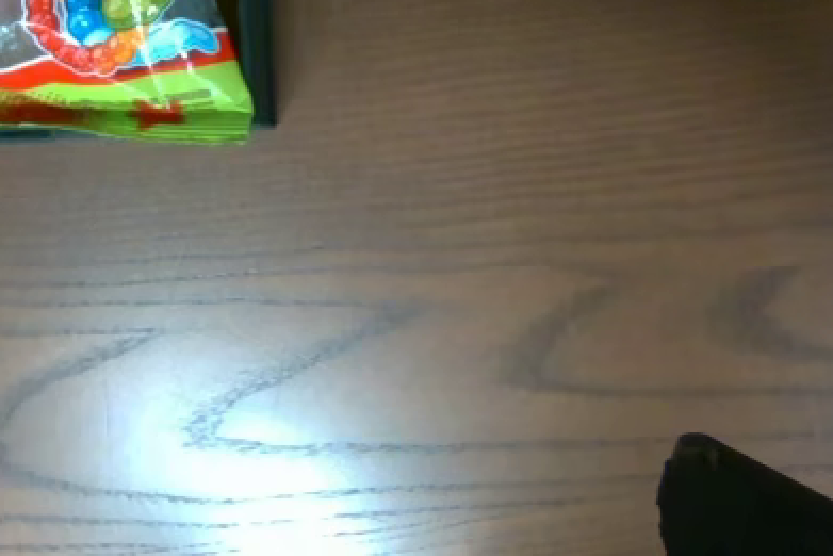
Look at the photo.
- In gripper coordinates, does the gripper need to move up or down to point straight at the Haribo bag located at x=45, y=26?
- Up.
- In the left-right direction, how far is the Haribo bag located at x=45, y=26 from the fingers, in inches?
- Left 2.9 in.
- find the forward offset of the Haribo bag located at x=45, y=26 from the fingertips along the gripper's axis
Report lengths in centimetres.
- ~11.6 cm.
